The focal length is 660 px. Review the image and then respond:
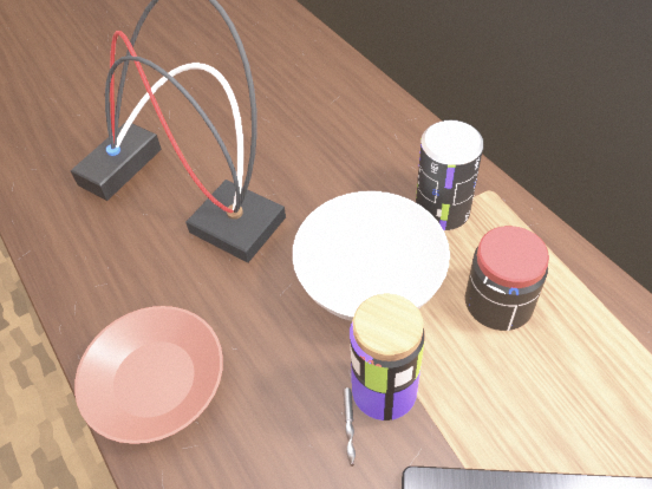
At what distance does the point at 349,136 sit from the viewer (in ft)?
2.922

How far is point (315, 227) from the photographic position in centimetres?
74.8

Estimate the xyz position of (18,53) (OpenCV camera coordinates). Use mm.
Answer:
(-489, -303, 1036)

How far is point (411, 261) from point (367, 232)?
0.204ft

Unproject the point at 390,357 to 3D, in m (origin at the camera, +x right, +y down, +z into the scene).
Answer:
(0.053, 0.092, 0.549)

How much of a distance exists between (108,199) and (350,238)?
316mm

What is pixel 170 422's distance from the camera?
65.0 cm

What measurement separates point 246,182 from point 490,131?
653 mm

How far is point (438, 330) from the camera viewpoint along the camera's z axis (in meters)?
0.710

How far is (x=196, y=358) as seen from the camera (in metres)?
0.696

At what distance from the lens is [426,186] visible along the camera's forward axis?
73.7cm

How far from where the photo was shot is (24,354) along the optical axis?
141.3 centimetres

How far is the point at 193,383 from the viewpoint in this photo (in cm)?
68.3

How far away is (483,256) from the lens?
64.7 cm

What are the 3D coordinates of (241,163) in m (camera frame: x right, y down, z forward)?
(-0.096, -0.092, 0.747)
